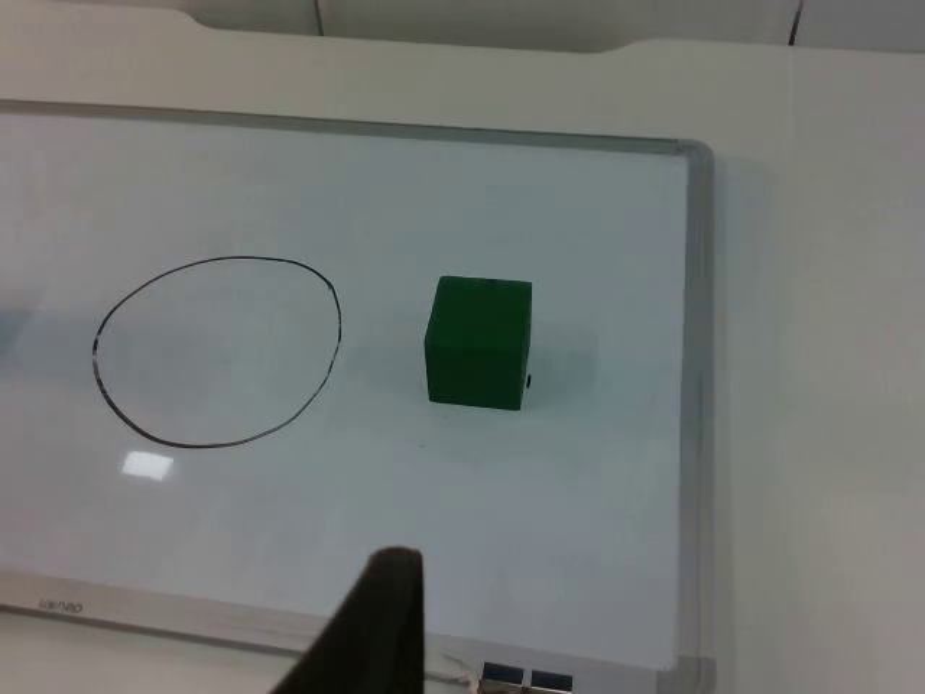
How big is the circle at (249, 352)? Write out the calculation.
True size ≈ 14.2 cm
Edges: (93, 352), (337, 352)
Size in pixels = 337 - 93 = 244 px
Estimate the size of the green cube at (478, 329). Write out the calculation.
True size ≈ 6.5 cm
Edges: (471, 404), (483, 279)
Size in pixels = √((483 - 471)² + (404 - 279)²) = 126 px
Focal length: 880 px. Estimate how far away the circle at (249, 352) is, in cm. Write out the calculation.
Distance from the camera = focal length × true size / size in pixels = 880 × 14.2 / 244 = 51.2 cm
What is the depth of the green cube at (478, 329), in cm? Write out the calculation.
Distance from the camera = focal length × true size / size in pixels = 880 × 6.5 / 126 = 45.4 cm
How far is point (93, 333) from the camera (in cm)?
52.0
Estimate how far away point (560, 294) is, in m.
0.516
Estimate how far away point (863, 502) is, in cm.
42.1
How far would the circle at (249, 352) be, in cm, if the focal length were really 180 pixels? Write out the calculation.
Distance from the camera = focal length × true size / size in pixels = 180 × 14.2 / 244 = 10.5 cm
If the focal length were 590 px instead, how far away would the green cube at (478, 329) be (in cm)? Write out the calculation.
Distance from the camera = focal length × true size / size in pixels = 590 × 6.5 / 126 = 30.4 cm
